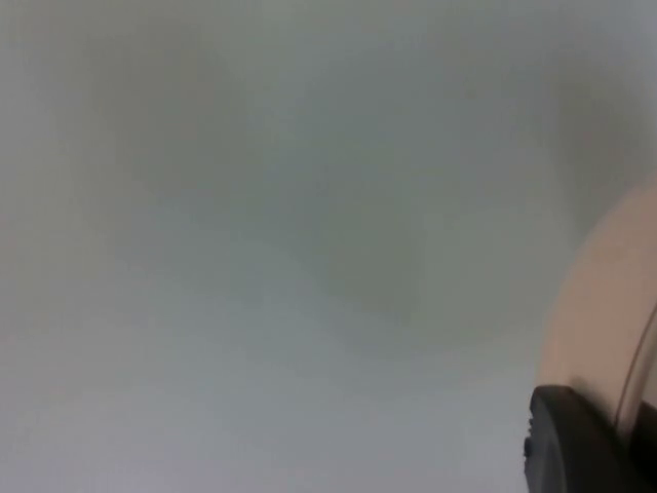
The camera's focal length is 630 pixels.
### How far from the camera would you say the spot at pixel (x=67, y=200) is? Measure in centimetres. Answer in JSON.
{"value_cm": 25.5}

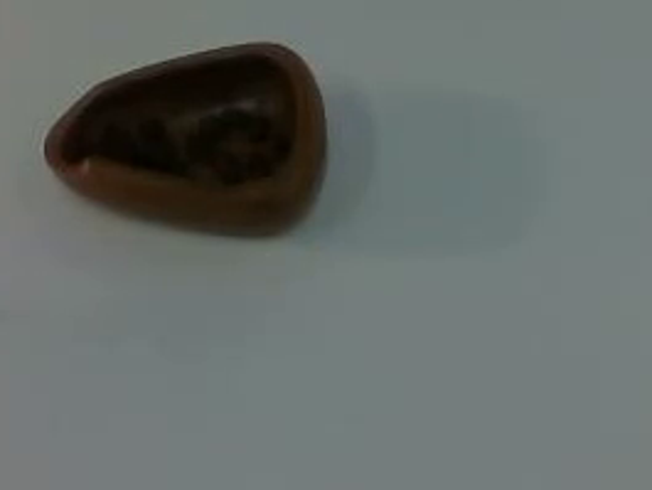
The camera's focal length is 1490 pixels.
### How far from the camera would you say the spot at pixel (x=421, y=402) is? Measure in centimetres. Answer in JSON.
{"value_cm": 45.5}

